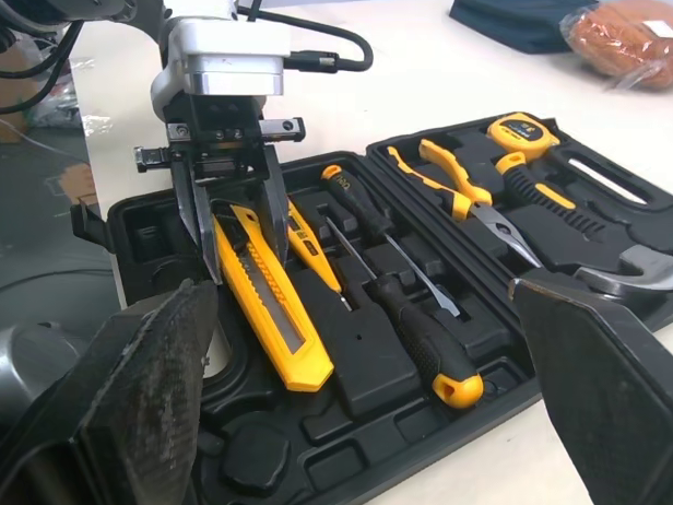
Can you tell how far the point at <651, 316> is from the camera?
227 millimetres
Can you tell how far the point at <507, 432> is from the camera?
208 millimetres
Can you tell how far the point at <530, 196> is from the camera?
314 millimetres
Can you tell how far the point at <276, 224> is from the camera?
247 millimetres
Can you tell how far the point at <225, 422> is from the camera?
191 millimetres
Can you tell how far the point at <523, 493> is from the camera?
187 millimetres
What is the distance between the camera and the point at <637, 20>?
536 millimetres
